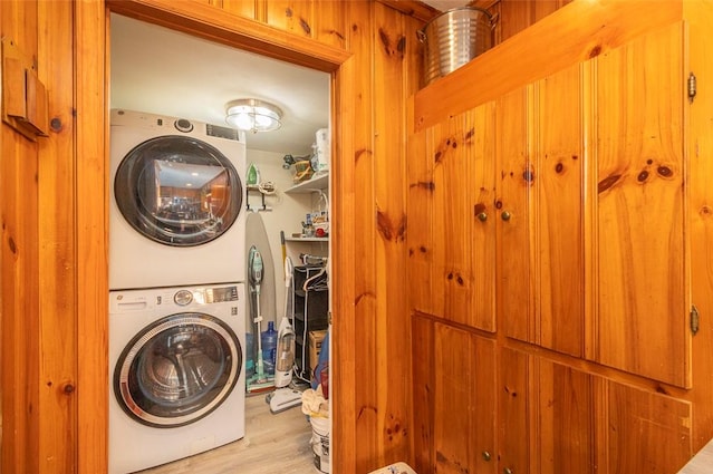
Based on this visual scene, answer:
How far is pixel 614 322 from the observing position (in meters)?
0.81

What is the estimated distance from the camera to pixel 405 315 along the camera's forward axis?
151 cm

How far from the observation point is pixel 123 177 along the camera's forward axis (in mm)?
1737

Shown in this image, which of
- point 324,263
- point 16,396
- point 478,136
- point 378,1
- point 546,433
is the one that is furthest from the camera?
point 324,263

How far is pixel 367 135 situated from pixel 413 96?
1.01 feet

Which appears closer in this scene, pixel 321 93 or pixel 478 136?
pixel 478 136

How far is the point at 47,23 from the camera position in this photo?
88 cm

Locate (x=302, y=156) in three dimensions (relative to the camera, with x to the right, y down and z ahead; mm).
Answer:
(-610, -913, 3460)

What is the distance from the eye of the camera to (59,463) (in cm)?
89

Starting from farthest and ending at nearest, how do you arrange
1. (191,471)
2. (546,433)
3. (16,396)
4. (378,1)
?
(191,471), (378,1), (546,433), (16,396)

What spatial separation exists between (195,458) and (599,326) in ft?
7.62

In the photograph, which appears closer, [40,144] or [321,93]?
[40,144]

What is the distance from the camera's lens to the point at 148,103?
7.32 feet

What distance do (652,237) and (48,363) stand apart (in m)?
1.66

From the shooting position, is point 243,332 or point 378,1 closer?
point 378,1

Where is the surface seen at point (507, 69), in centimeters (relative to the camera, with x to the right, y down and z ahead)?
(53, -59, 108)

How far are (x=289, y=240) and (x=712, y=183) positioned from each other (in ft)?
10.2

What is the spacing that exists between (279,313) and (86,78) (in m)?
2.75

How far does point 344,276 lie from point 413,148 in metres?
0.69

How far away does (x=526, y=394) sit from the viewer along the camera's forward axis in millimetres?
1010

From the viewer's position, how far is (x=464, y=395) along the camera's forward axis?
47.5 inches

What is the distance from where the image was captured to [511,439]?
1.04m

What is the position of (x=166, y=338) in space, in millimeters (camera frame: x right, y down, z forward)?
(-1132, 607, 1812)
